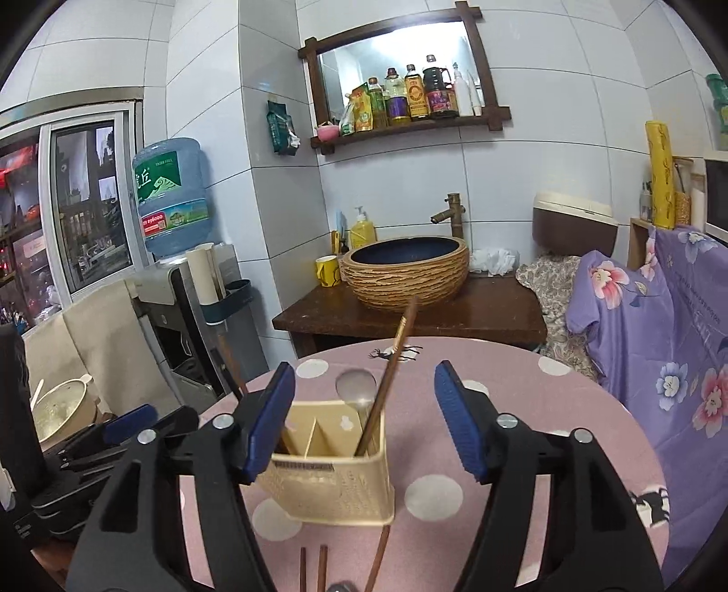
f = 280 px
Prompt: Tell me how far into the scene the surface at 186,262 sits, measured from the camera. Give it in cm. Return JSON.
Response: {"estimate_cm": 70.2}

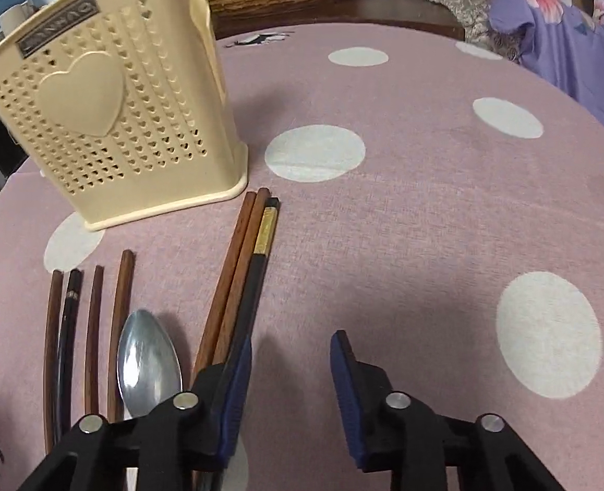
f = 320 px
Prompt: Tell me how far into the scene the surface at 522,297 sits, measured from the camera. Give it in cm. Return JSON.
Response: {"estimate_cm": 13.2}

